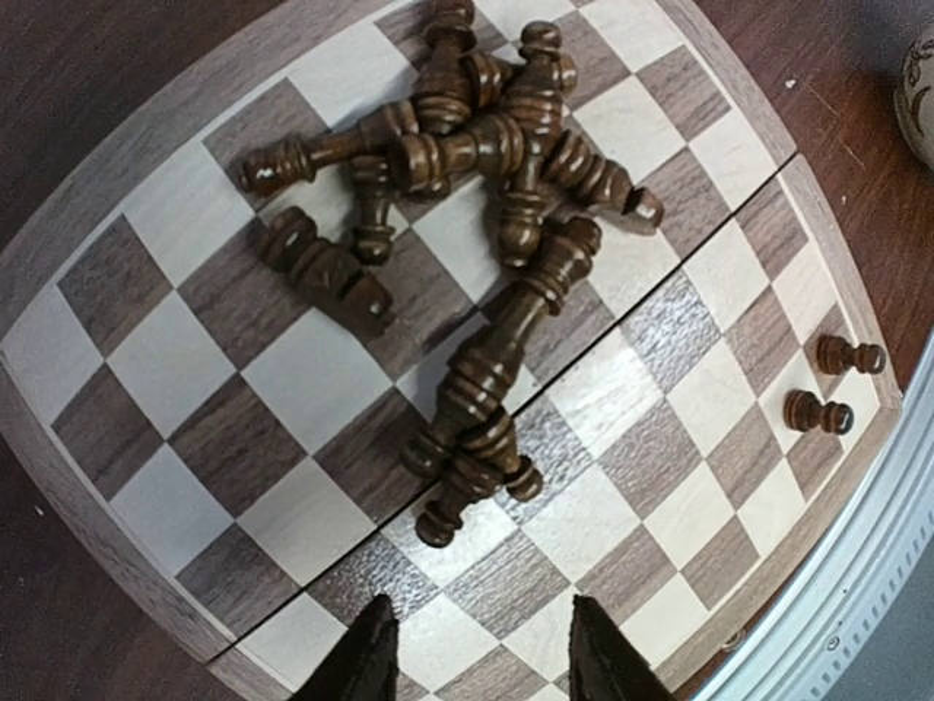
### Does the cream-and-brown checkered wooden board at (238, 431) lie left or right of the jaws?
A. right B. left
B

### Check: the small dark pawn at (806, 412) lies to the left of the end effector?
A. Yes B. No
B

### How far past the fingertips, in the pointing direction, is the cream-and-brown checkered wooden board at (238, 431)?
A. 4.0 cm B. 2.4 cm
A

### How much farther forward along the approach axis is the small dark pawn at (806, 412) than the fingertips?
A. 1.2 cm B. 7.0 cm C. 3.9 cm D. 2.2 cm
B

